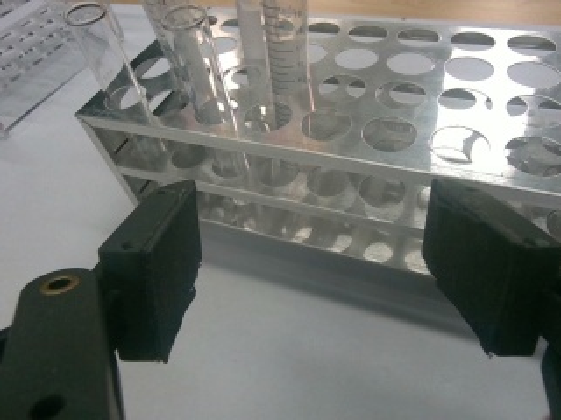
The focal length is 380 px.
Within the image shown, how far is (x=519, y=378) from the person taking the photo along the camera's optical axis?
14.5 centimetres

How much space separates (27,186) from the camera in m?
0.254

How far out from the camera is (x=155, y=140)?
0.579 ft

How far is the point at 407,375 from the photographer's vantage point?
6.00 inches

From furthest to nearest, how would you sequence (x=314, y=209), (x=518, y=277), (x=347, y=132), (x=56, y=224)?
(x=56, y=224)
(x=314, y=209)
(x=347, y=132)
(x=518, y=277)

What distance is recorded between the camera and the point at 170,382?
16.2 cm

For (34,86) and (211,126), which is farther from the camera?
(34,86)

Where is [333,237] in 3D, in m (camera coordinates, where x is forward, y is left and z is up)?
(0.175, -0.025, -0.012)

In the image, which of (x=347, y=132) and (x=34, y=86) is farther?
(x=34, y=86)

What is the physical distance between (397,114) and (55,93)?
307mm

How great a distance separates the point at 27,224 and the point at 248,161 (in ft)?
0.521

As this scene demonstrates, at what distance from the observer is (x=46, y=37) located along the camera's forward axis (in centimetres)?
31.6

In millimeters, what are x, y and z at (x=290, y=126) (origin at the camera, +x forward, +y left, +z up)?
(142, -4, 31)

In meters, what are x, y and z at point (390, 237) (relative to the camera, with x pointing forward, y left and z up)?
(0.168, -0.048, -0.012)

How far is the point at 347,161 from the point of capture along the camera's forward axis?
5.08 inches

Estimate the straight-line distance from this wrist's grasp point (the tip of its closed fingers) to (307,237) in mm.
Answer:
67

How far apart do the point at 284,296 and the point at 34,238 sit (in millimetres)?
154

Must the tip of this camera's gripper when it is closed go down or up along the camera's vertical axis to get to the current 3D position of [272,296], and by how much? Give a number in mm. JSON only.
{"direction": "down", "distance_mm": 35}

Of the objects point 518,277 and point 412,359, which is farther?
point 412,359

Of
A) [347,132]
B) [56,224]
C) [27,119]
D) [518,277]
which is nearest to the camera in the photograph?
[518,277]

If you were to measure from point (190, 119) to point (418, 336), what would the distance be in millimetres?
131

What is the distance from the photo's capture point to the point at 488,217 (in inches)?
3.14

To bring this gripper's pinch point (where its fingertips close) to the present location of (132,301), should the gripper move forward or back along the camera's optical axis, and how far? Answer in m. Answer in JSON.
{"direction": "back", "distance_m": 0.040}

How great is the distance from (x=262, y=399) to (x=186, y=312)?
55 millimetres

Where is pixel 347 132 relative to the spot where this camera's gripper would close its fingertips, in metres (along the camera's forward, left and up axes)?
(0.023, -0.014, 0.034)

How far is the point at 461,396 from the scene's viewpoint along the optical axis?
0.146 metres

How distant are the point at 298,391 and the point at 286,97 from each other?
12.0 centimetres
